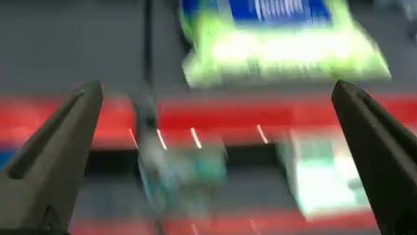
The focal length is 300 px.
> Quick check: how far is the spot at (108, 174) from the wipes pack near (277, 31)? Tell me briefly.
About 50.3 cm.
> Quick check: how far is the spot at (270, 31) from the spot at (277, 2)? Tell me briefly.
About 4.1 cm.
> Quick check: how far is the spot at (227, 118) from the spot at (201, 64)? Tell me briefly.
About 6.1 cm.
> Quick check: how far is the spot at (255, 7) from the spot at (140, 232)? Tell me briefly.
About 50.8 cm.
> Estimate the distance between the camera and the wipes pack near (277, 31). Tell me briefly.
About 28.0 cm.
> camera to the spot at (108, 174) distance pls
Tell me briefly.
That's 64.8 cm.
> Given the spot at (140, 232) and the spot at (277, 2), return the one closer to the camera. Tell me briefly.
The spot at (277, 2), it seems.
